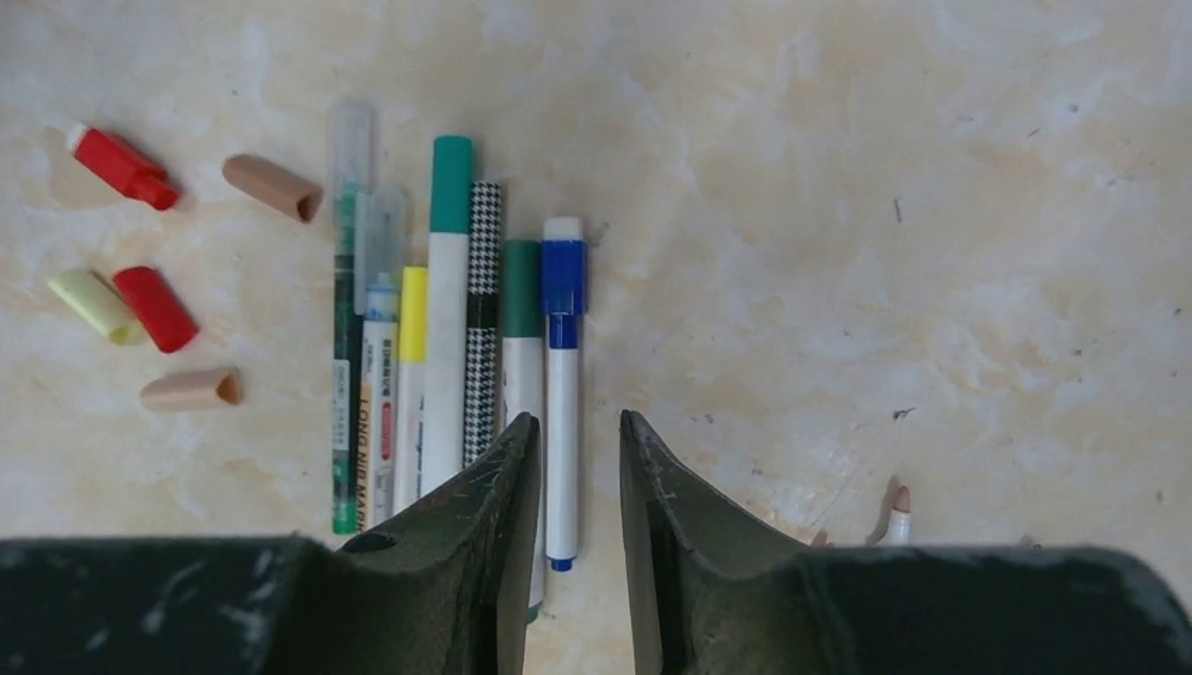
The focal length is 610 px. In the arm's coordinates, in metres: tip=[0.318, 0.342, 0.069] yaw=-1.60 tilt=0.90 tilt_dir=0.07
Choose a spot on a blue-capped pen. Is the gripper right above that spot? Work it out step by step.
Blue-capped pen: at (564, 352)
Going straight down, the gripper lands at: (602, 409)
Error right in the picture ≈ -0.011 m
Error up in the picture ≈ 0.018 m
Picture right, in the arm's axes = (cos(yaw), sin(yaw)) = (cos(-1.60), sin(-1.60)) = (-0.029, -1.000)
Picture up, in the arm's axes = (-sin(yaw), cos(yaw)) = (1.000, -0.029)
Move = error right * picture right + error up * picture up = -0.011 * (-0.029, -1.000) + 0.018 * (1.000, -0.029) = (0.018, 0.010) m
New position = tip + move = (0.318, 0.342) + (0.018, 0.010) = (0.336, 0.352) m
Distance to move = sqrt(0.018^2 + 0.010^2) = 0.021 m
Lined up (within 0.02 m)? 0.021 >= 0.02, so no
